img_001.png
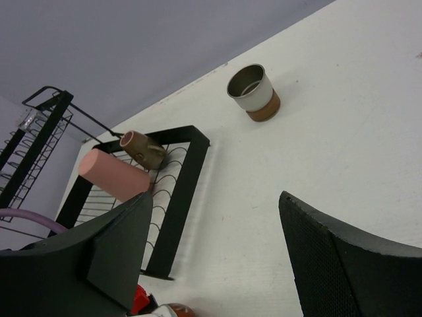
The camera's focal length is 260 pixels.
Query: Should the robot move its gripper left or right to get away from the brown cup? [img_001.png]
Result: right
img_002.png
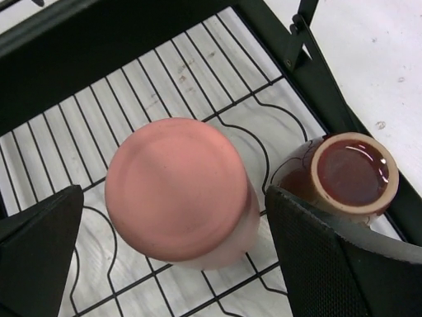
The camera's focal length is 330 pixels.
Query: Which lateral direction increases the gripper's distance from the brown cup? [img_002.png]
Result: left
